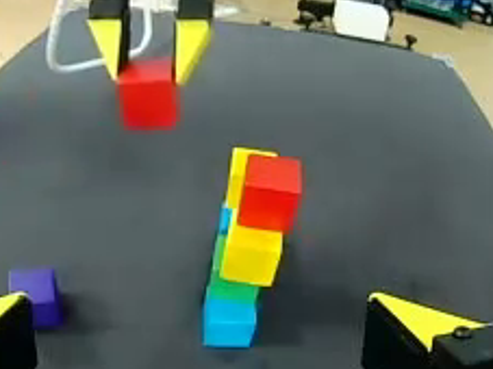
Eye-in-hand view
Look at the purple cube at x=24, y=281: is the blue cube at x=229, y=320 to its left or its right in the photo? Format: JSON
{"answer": "right"}

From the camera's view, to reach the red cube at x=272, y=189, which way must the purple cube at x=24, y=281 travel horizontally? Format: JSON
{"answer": "right"}

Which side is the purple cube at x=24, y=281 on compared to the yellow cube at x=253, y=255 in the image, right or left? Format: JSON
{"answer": "left"}

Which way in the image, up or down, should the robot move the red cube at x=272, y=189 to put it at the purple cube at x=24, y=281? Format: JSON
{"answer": "down"}

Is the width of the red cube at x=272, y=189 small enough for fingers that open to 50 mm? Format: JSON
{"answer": true}

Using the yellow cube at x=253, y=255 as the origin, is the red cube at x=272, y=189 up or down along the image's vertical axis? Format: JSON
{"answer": "up"}

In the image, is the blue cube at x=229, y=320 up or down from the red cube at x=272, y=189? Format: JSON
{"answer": "down"}

